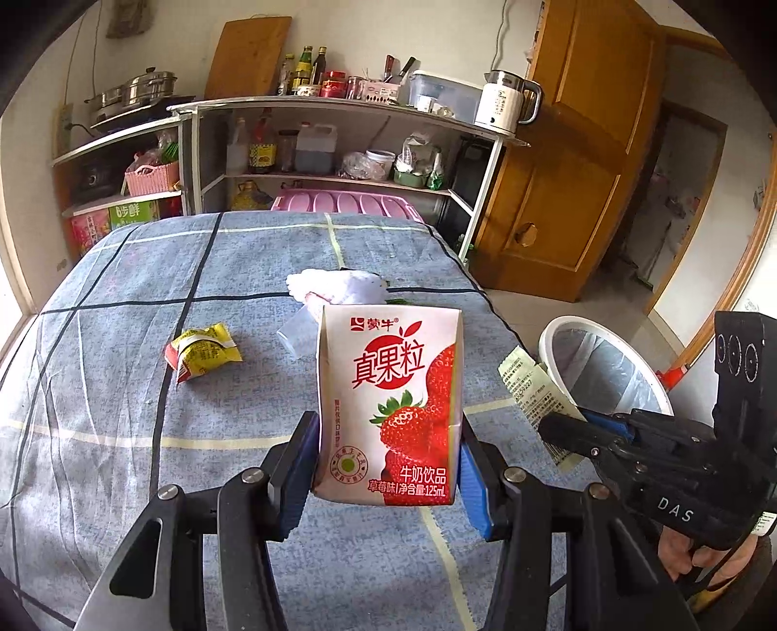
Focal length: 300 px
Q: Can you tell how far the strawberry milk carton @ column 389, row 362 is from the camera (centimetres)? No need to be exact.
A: 10 cm.
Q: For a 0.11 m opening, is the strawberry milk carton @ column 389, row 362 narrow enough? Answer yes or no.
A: Yes.
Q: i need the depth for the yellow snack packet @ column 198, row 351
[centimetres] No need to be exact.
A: 18 cm.
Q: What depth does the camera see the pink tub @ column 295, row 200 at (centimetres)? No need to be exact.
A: 98 cm.
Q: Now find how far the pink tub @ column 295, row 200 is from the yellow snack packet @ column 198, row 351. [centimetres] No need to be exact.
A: 97 cm.
